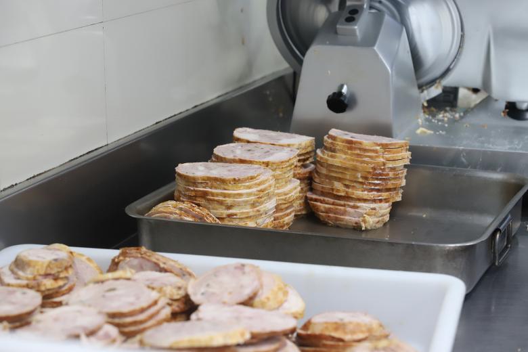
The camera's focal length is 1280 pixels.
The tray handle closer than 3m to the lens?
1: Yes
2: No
1
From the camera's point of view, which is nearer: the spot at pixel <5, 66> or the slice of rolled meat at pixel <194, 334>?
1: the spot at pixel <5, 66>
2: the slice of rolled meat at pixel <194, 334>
2
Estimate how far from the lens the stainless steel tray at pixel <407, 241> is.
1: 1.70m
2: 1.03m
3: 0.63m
1
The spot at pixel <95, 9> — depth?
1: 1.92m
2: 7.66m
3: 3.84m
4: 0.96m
1
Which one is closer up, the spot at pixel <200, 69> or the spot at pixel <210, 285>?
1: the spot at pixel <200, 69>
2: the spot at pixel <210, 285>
2
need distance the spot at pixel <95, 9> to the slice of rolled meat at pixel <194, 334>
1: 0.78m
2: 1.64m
1
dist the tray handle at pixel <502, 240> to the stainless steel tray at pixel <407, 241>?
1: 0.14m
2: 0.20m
2
